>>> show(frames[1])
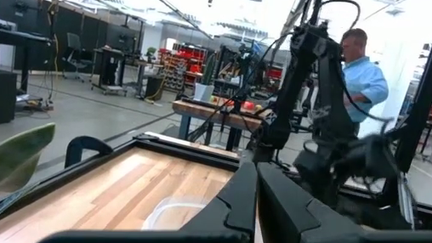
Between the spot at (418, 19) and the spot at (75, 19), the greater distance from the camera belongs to the spot at (75, 19).
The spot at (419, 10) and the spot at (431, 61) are 426 cm apart.
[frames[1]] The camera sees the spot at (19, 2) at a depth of 368 cm.
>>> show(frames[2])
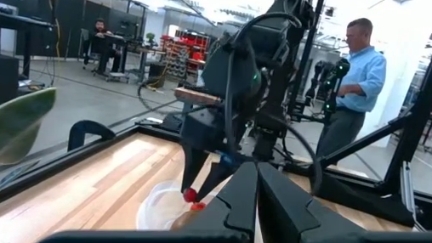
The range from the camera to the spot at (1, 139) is 8 cm.
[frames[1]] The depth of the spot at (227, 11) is 512 cm.
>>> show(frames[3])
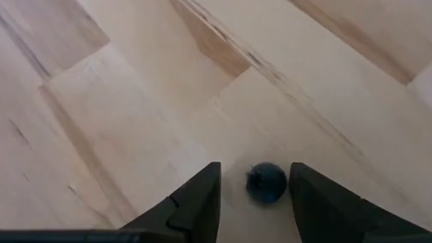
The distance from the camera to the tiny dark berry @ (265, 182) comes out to 10 cm.
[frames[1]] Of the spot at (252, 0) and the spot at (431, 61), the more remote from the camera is the spot at (252, 0).
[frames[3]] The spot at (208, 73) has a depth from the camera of 13 cm.
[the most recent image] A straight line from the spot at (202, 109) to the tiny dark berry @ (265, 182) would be 4 cm long.
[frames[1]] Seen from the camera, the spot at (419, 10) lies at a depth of 379 cm.
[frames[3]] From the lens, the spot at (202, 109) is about 12 cm away.
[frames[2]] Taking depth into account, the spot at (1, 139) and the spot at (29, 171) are 44 cm apart.
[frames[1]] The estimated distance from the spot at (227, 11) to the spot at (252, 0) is 50 cm.
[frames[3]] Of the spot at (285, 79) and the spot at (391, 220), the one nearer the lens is the spot at (391, 220).
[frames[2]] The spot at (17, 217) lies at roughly 36 cm from the camera.
